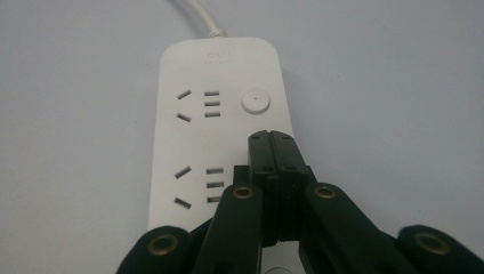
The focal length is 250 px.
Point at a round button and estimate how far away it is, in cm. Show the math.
Position in the image: (255, 102)
Endpoints: (241, 101), (269, 101)
Span in the image = 269 - 241 = 28 px
Actual span ≈ 1.4 cm
Distance = focal length × actual span / span in the image = 250 × 1.4 / 28 = 12.5 cm
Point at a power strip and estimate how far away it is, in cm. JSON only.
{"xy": [220, 131], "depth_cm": 11.9}
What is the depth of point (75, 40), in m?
0.182
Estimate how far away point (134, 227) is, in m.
0.128
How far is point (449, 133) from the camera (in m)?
0.158
